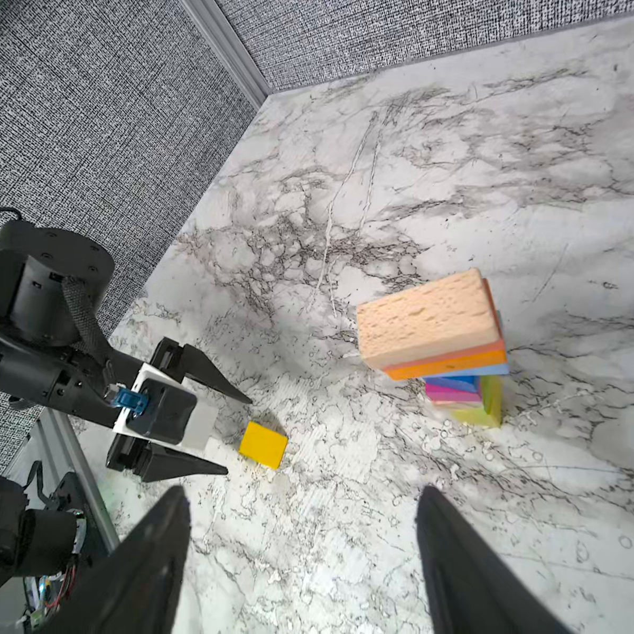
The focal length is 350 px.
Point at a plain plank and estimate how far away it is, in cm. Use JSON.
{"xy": [425, 318], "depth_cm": 15.9}
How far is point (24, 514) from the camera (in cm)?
40.0
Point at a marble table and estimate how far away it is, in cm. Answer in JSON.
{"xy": [580, 164], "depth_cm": 30.8}
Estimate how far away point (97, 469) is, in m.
0.50
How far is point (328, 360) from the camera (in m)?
0.36
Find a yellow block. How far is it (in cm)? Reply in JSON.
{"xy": [263, 444], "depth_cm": 34.2}
